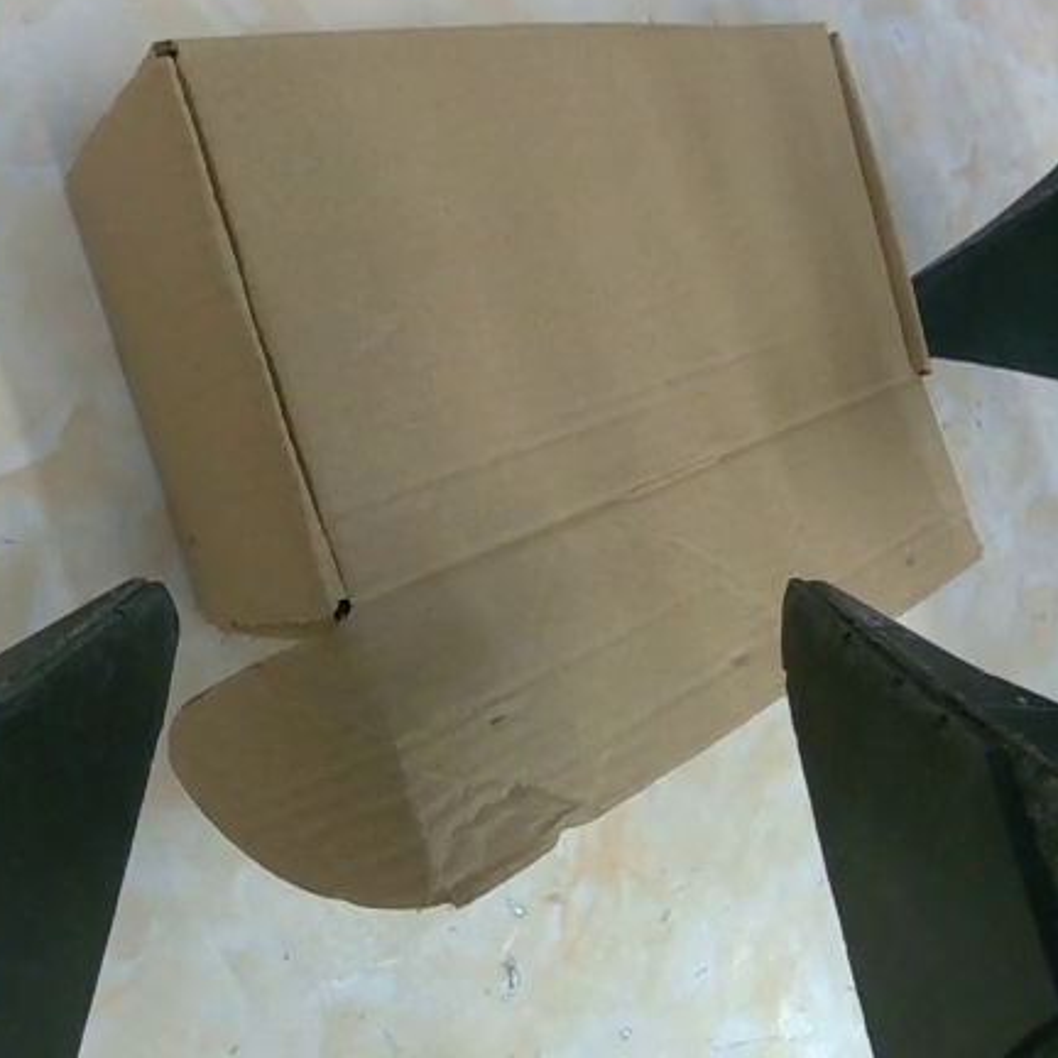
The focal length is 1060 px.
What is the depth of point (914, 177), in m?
0.371
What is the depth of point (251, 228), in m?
0.165
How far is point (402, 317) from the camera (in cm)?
17.9
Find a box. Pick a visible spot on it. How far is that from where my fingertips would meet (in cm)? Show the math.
Where the fingertips would meet: pixel (472, 608), depth ≈ 14.9 cm
Box: pixel (503, 275), depth ≈ 19.2 cm
Forward = object depth − fingertip depth = 19.2 − 14.9 = 4.3 cm
Right of the fingertips ≈ 0.6 cm
Down from the fingertips ≈ -5.5 cm
Distance = √(forward² + right² + down²) = √(4.3² + 0.6² + (-5.5)²) = 7.0 cm
